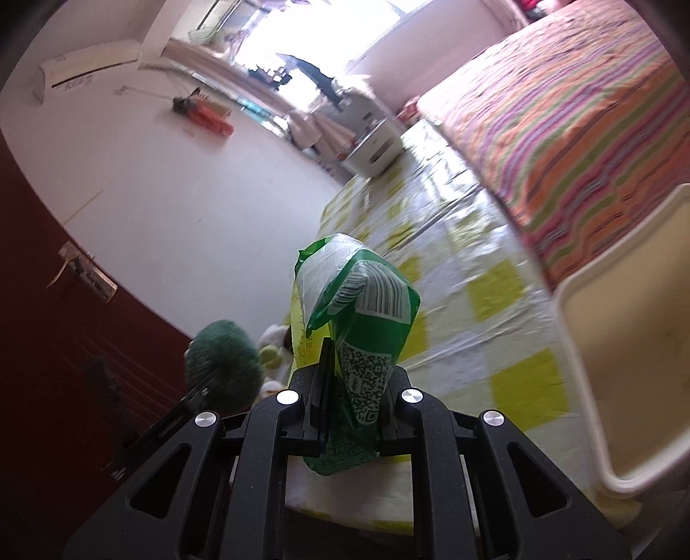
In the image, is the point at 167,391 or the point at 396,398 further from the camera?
the point at 167,391

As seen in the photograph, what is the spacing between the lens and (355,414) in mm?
81

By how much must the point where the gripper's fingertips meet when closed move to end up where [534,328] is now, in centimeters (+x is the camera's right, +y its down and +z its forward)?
(16.2, 0.3, 5.7)

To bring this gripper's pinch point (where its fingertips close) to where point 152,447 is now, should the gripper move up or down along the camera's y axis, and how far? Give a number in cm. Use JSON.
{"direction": "down", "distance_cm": 9.7}

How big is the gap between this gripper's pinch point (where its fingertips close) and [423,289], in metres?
0.239

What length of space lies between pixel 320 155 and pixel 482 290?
1889 mm

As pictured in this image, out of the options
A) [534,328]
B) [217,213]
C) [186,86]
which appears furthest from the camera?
[186,86]

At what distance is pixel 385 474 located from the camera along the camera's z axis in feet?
0.679

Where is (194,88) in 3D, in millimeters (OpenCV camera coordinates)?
(-997, -1267, 1162)

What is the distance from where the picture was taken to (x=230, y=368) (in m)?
0.238

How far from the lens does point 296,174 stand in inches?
57.82

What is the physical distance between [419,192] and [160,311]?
74.5 cm

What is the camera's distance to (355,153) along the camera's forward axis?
30.04 inches

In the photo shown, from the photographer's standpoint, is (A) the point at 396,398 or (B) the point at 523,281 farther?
(B) the point at 523,281

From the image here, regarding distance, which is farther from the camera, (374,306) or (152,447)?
(152,447)

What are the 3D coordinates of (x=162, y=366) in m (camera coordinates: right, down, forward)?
(-0.374, 0.170, 0.422)

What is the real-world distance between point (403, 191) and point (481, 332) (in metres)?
0.458

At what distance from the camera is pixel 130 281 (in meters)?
0.577

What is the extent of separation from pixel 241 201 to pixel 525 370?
1147mm

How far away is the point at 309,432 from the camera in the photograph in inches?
2.71

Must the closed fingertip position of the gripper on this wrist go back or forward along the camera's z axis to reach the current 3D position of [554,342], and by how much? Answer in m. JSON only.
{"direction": "forward", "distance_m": 0.033}

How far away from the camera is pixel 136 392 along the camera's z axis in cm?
35.1

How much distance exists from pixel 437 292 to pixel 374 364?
26.1cm

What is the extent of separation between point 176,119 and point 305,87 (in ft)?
3.879

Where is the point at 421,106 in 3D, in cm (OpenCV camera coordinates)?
(39.4, -93.7, 114.8)

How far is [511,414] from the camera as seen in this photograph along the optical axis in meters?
0.159

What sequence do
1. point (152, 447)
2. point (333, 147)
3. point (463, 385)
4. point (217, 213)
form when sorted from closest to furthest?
point (152, 447) → point (463, 385) → point (217, 213) → point (333, 147)
